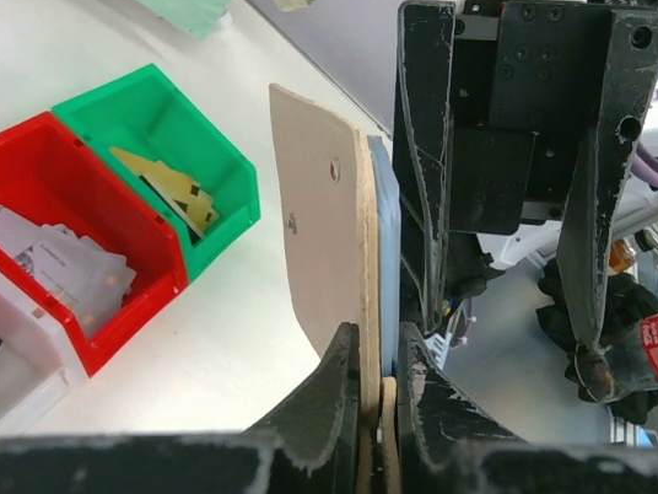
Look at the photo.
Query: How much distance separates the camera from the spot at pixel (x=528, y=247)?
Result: The camera is 580 mm from the spot at pixel (x=528, y=247).
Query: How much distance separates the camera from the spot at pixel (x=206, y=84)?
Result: The camera is 678 mm from the spot at pixel (x=206, y=84).
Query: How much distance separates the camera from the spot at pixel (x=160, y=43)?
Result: The camera is 664 mm from the spot at pixel (x=160, y=43).
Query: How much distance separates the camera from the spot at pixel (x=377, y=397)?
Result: The camera is 93 mm from the spot at pixel (x=377, y=397).
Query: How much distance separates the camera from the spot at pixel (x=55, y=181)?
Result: The camera is 493 mm from the spot at pixel (x=55, y=181).
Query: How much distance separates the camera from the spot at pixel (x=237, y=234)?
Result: The camera is 568 mm from the spot at pixel (x=237, y=234).
